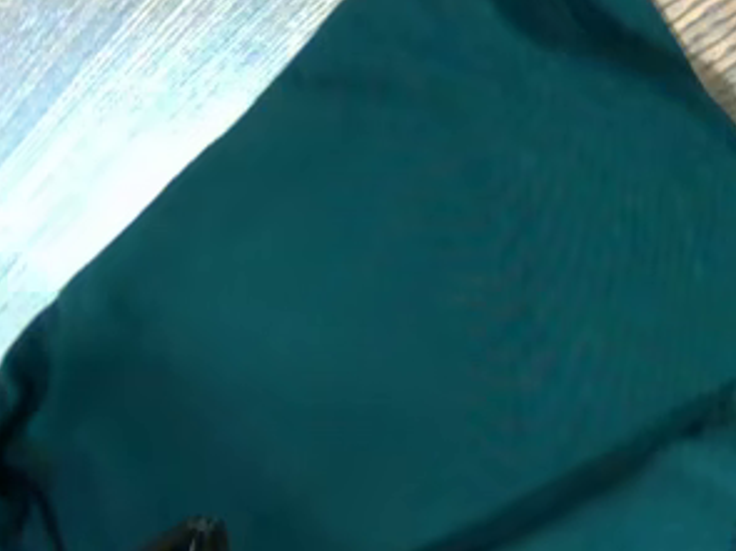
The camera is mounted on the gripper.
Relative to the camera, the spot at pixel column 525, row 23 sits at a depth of 23.2 cm.
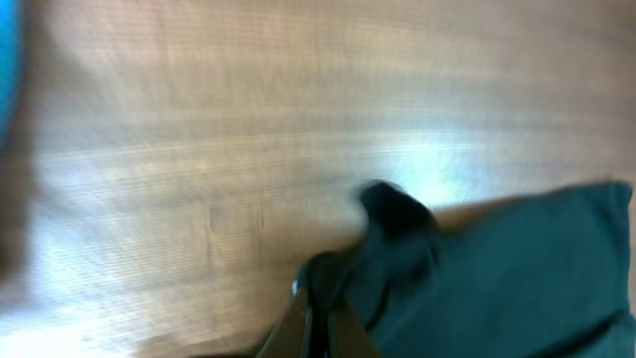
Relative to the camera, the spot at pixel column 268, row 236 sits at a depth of 25.4 cm.
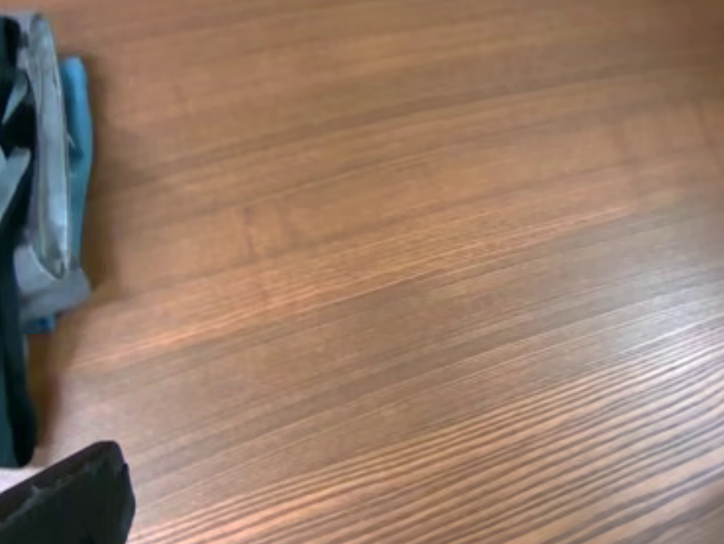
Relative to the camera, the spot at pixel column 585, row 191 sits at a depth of 58.4 cm.
